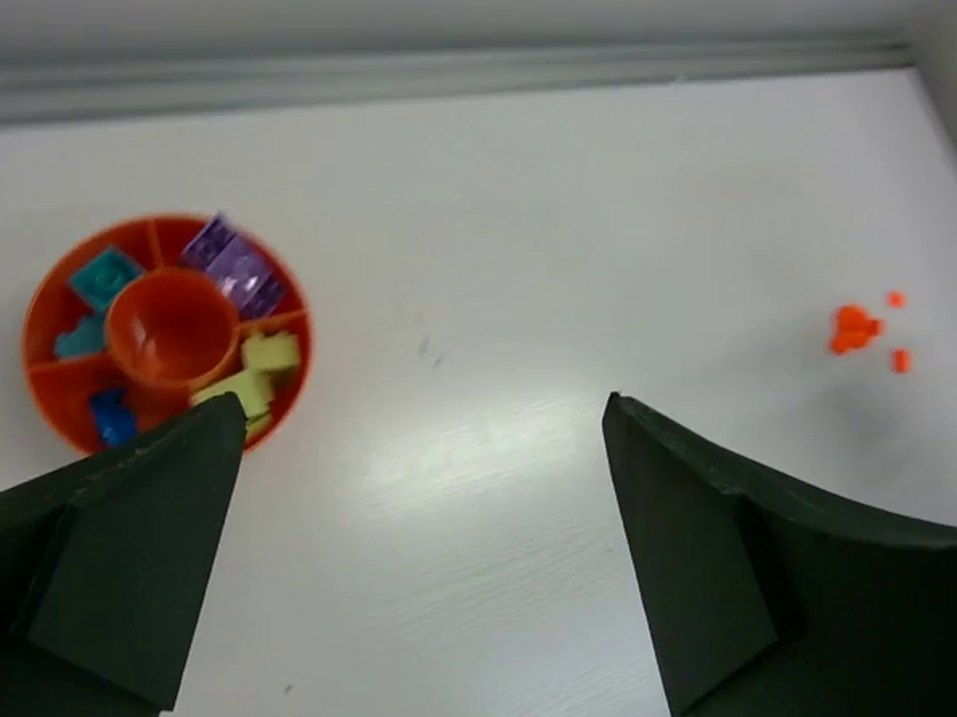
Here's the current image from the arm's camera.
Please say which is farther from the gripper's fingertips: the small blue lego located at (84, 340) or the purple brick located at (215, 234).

small blue lego

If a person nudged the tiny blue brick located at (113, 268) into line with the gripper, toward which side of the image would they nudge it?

right

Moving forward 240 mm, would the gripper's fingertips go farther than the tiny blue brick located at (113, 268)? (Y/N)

Y

